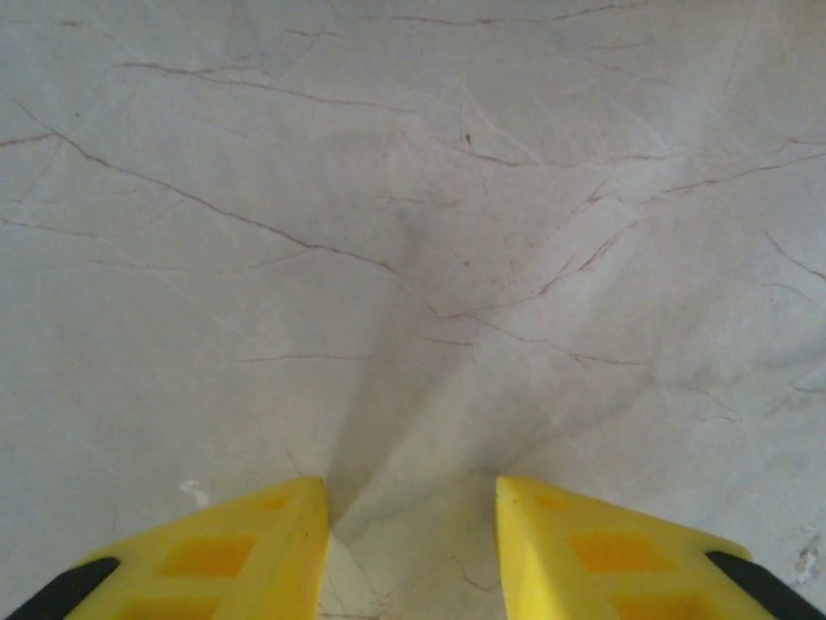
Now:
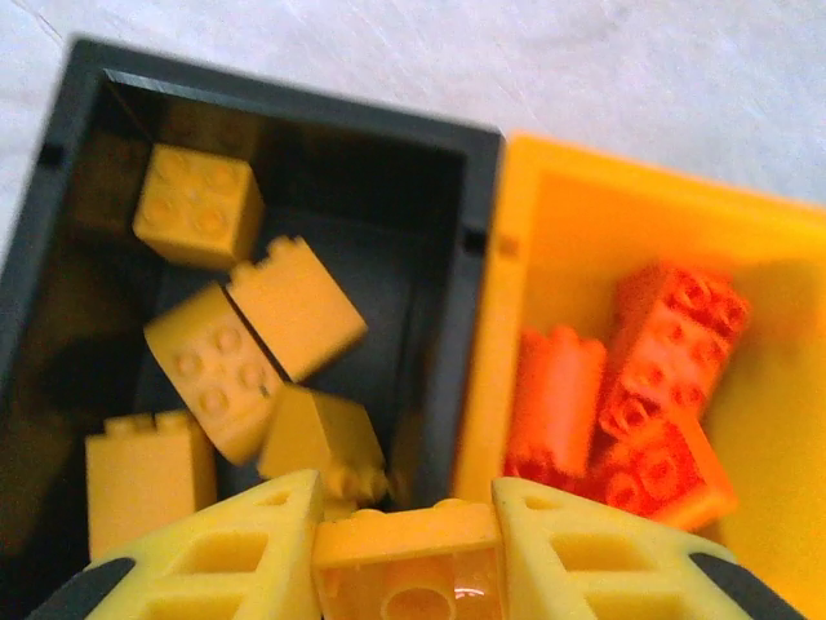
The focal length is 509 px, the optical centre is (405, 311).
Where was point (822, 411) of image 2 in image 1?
out of view
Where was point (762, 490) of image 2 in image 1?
out of view
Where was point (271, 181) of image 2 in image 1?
out of view
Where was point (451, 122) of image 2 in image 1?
out of view
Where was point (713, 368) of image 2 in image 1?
out of view
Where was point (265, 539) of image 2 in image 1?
on the gripper
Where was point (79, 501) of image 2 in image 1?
out of view
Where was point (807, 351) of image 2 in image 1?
out of view
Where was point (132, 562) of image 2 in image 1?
on the gripper
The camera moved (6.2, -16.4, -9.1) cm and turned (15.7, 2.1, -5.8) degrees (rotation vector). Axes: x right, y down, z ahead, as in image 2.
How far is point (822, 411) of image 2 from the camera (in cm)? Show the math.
Same point in image 1: out of view, so can't triangulate
Depth by eye ≈ 15.1 cm
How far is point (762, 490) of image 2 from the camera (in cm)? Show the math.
Same point in image 1: out of view, so can't triangulate
Depth by eye ≈ 16.5 cm
